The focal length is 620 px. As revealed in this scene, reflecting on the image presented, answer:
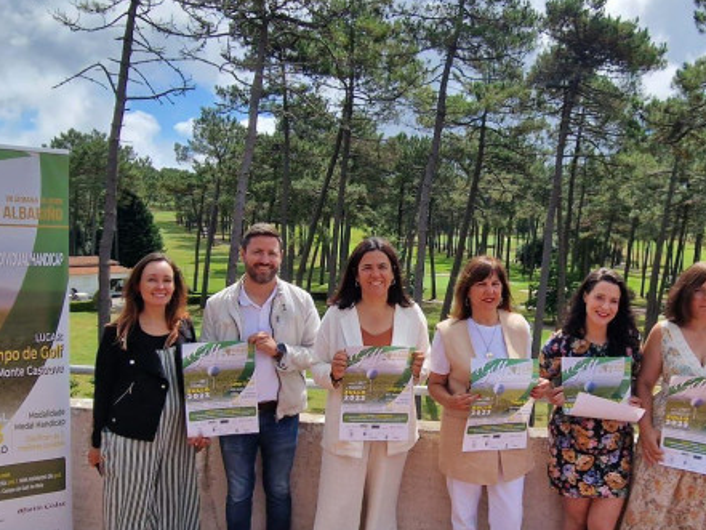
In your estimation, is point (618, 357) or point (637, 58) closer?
point (618, 357)

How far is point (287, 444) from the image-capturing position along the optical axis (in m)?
3.27

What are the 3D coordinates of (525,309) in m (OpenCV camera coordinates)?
(8.73, 2.26, 30.68)

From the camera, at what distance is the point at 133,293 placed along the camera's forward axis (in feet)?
10.4

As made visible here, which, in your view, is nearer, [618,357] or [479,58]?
[618,357]

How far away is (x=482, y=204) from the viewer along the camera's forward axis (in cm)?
2805

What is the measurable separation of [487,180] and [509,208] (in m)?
5.83

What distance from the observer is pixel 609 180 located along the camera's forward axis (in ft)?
101

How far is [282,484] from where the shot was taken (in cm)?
329

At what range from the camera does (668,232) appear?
33006mm

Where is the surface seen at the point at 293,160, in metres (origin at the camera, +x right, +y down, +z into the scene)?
(-2.40, -4.27, 25.84)

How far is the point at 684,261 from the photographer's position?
4693cm

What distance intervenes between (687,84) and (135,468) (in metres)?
17.0

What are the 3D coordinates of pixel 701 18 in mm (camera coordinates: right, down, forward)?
(8762, -6172, 15366)

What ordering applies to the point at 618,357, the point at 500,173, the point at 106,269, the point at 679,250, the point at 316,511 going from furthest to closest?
1. the point at 679,250
2. the point at 500,173
3. the point at 106,269
4. the point at 316,511
5. the point at 618,357

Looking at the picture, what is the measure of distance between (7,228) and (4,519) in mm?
1622

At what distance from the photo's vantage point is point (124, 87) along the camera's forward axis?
45.4 ft

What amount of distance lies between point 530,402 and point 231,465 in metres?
1.57

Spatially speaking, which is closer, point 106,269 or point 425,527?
point 425,527

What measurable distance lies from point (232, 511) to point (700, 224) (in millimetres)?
34163

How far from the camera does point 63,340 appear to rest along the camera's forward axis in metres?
3.61

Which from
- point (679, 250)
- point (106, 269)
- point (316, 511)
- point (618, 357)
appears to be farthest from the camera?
point (679, 250)

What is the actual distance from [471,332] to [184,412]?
60.0 inches
